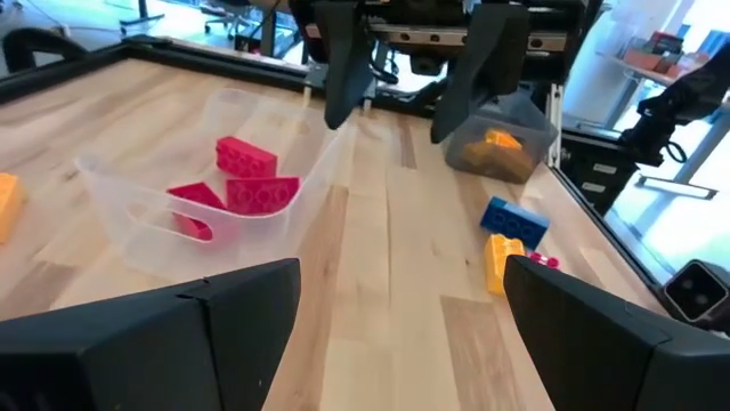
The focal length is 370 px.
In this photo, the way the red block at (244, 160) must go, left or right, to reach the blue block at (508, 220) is right.
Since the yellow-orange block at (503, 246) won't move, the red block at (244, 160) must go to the right in the image to meet it.
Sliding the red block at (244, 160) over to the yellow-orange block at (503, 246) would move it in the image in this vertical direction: down.
